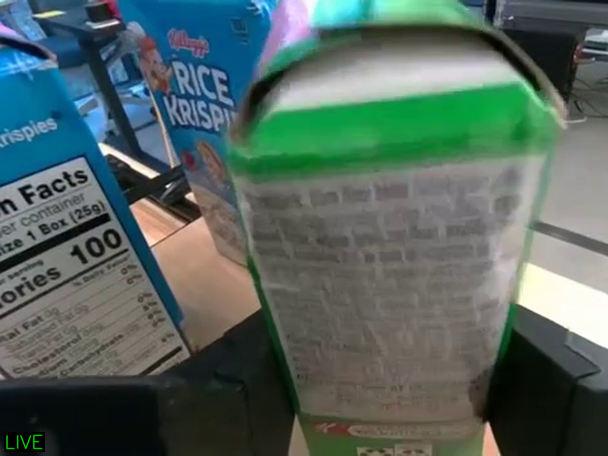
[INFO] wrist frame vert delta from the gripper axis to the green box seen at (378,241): up by 34 millimeters
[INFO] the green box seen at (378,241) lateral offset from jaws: left by 7 millimeters
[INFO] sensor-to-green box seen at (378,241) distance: 56 millimeters
